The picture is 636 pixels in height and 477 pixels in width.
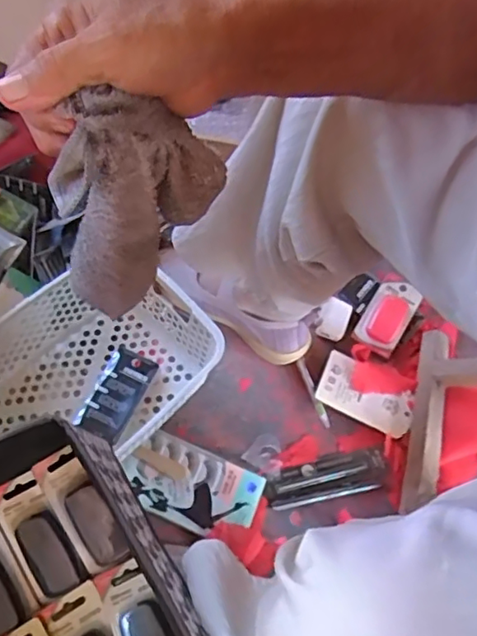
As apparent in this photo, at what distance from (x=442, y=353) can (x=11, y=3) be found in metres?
0.85

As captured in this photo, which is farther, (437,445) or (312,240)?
(437,445)

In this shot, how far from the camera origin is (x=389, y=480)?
72.7cm

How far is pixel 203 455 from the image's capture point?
700mm

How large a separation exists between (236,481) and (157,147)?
487 millimetres

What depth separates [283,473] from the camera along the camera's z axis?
71.2 cm

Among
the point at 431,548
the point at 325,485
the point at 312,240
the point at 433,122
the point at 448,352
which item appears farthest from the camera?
the point at 448,352

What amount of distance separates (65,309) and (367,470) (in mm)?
417

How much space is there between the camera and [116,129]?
0.26 meters

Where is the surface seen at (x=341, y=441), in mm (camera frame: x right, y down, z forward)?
(123, 156, 744)

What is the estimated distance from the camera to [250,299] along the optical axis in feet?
2.24

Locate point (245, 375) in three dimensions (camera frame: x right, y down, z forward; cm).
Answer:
(0.4, 7.6, 75.6)

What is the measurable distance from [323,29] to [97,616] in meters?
0.44

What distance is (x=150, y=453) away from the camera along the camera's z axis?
0.68m

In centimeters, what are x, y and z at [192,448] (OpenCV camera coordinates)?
(-6.1, 16.1, 70.0)

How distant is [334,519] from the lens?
702mm

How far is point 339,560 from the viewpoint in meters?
0.27

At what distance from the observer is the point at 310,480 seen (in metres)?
0.72

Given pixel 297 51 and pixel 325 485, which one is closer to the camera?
pixel 297 51

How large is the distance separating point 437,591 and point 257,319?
1.555 feet

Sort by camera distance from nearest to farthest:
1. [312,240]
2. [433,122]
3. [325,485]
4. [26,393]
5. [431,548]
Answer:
1. [431,548]
2. [433,122]
3. [312,240]
4. [26,393]
5. [325,485]

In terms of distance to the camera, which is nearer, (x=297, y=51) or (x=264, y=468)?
(x=297, y=51)
